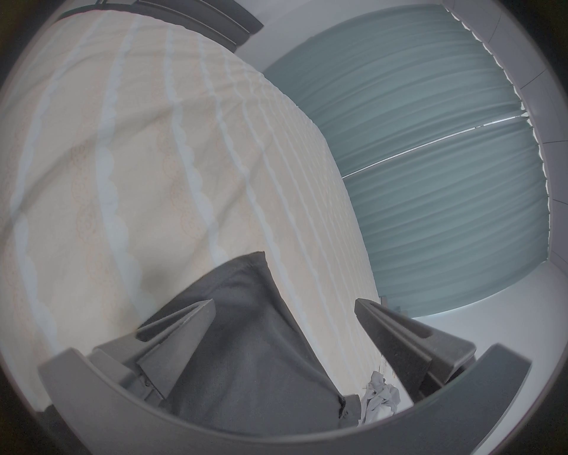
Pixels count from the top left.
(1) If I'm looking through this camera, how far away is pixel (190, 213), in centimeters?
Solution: Roughly 12.2 cm.
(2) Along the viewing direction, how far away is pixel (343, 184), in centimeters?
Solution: Roughly 95.0 cm.
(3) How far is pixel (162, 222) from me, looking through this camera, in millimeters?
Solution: Roughly 101 mm.
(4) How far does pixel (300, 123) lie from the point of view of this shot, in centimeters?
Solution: Roughly 56.2 cm.
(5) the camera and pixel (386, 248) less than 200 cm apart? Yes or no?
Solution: Yes.
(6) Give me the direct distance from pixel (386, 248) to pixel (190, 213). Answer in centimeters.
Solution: Roughly 155.1 cm.
